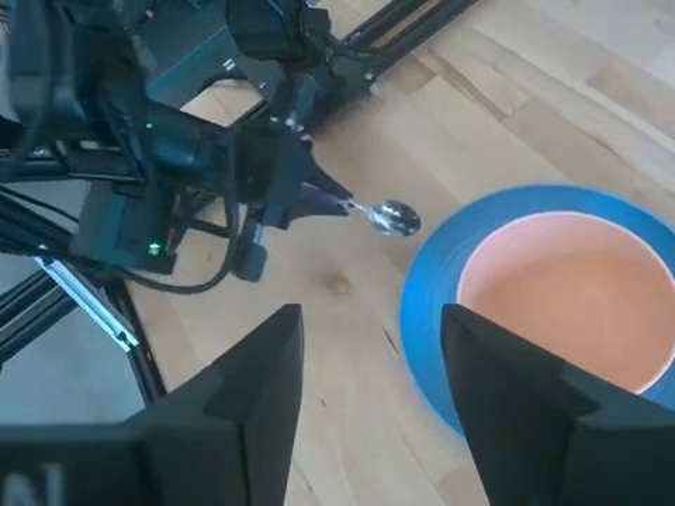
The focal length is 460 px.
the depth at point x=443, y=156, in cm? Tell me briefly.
Approximately 51.2 cm.
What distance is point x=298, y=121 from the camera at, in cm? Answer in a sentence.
That's 37.6 cm.
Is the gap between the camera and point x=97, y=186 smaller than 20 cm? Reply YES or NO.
NO
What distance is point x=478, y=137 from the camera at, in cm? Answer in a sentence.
It's about 50.7 cm away.
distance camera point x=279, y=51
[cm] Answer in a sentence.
It's roughly 48.1 cm from the lens.
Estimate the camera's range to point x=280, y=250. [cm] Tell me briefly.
Roughly 53.0 cm from the viewpoint.
